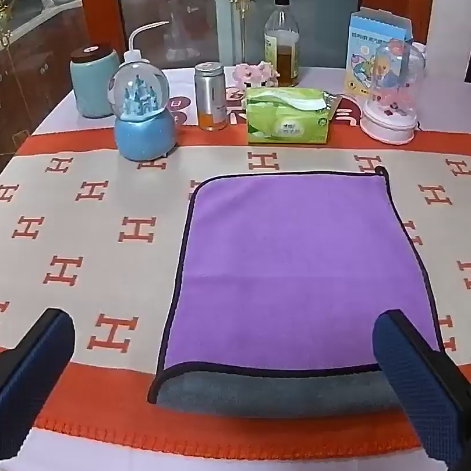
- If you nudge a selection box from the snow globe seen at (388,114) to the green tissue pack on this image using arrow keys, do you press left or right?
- Left.
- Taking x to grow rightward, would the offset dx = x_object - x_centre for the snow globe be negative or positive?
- Positive.
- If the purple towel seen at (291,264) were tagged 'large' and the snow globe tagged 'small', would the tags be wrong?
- No.
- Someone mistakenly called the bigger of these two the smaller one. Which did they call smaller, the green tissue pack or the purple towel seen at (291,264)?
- The purple towel.
